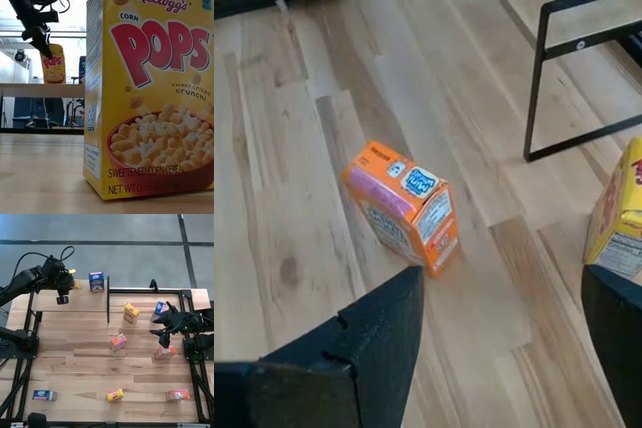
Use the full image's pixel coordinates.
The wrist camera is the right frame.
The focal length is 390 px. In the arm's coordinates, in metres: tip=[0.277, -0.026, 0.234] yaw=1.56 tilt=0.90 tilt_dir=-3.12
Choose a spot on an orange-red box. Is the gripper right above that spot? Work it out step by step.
Orange-red box: pixel (402, 208)
Where the gripper would land: (497, 388)
Offset right in the picture ≈ -0.064 m
Offset up in the picture ≈ 0.100 m
Picture right, in the arm's axes = (cos(yaw), sin(yaw)) = (cos(1.56), sin(1.56)) = (0.011, 1.000)
Picture up, in the arm's axes = (-sin(yaw), cos(yaw)) = (-1.000, 0.011)
Move = offset right × picture right + offset up × picture up = -0.064 × (0.011, 1.000) + 0.100 × (-1.000, 0.011) = (-0.101, -0.063) m
Goal = tip + move = (0.277, -0.026) + (-0.101, -0.063) = (0.176, -0.089) m
Length of the move = √((-0.101)² + (-0.063)²) = 0.119 m
Lined up (within 0.02 m)? 0.119 ≥ 0.02, so no
